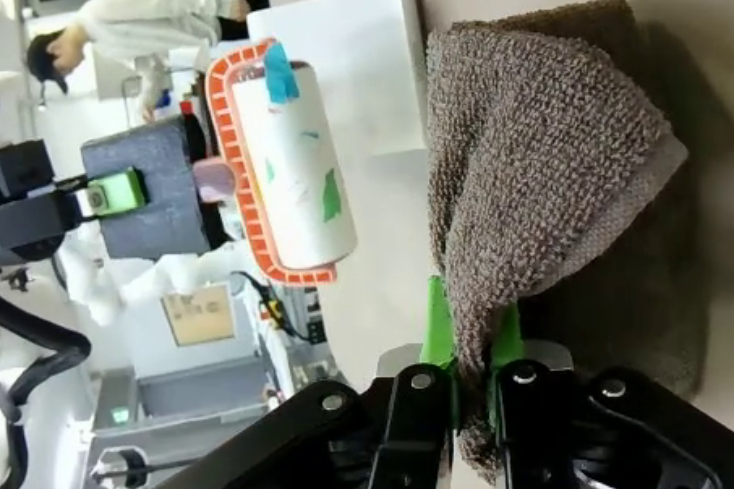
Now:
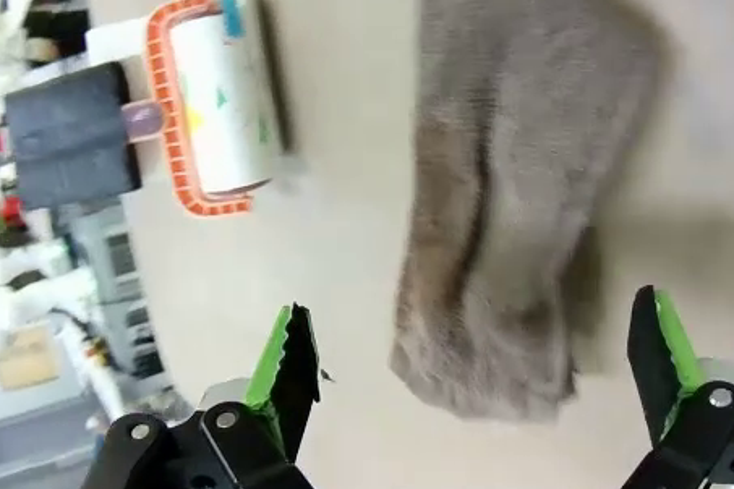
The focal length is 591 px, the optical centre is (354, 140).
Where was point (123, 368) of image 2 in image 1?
[296, 332]
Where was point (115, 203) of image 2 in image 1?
hidden
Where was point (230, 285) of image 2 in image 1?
[388, 269]
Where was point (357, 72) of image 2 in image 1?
hidden
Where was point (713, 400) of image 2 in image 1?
on the gripper
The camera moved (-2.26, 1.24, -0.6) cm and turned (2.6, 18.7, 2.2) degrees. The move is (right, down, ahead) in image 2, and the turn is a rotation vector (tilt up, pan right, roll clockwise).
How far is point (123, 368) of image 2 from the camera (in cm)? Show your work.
Same point in image 1: (296, 332)
Lens distortion: too large to triangulate
Estimated depth ≈ 193.7 cm
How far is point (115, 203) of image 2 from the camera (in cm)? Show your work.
Same point in image 1: hidden, so can't triangulate
Estimated depth ≈ 205.5 cm
